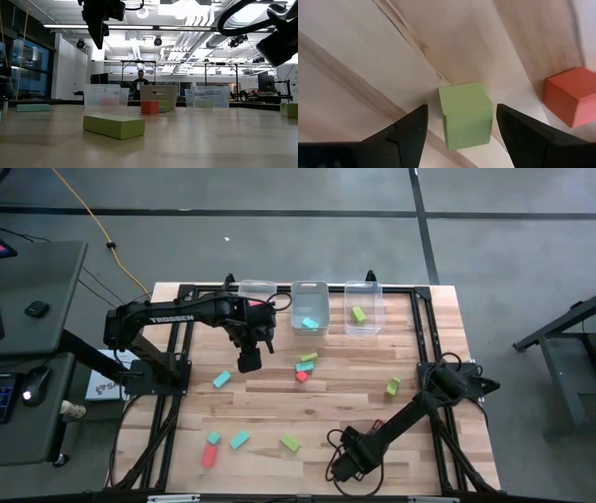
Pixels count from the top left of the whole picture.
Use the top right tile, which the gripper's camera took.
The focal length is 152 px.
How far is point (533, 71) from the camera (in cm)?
11.4
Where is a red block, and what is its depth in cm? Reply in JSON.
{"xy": [572, 95], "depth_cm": 9.8}
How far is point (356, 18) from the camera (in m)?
0.076
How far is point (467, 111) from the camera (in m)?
0.085
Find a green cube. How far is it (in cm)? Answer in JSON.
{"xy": [465, 114], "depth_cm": 8.4}
